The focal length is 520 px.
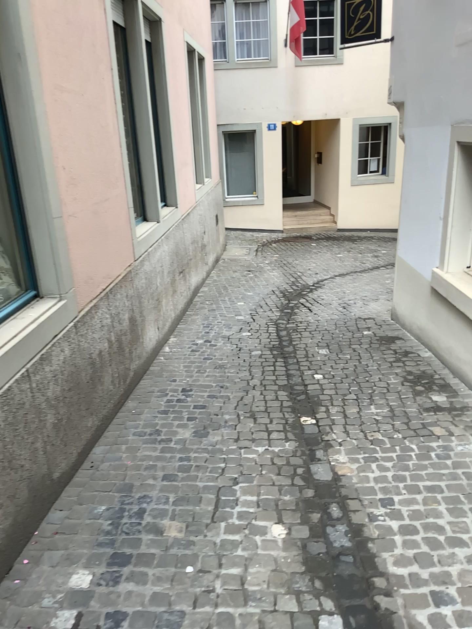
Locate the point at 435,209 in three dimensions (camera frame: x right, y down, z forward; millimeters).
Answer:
(1722, -850, 4504)

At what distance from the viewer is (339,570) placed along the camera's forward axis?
2.22 meters

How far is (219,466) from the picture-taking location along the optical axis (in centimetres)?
304

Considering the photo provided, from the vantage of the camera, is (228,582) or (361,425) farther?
(361,425)

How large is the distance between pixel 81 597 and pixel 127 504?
622 millimetres

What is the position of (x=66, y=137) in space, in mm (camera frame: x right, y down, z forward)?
(-1035, -1044, 3213)

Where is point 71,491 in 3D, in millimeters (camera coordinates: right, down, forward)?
(-876, 985, 2803)

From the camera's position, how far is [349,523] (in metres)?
2.51

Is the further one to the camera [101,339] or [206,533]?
[101,339]

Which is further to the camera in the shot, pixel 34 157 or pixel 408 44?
pixel 408 44

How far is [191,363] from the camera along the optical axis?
475 cm

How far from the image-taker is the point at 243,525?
8.29ft

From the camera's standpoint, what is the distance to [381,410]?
144 inches

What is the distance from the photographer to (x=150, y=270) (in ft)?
15.9

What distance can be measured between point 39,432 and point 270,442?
1418 mm

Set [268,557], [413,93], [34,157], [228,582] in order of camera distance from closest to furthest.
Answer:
1. [228,582]
2. [268,557]
3. [34,157]
4. [413,93]

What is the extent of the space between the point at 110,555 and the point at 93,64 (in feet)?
9.61

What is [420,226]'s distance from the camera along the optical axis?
4.57 metres

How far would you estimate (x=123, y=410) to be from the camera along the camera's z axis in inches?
150

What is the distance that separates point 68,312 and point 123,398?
1.23 meters

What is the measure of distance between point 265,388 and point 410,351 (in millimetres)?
1524

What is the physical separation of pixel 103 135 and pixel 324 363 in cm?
258

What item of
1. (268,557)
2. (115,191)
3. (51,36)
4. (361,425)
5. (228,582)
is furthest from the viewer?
(115,191)
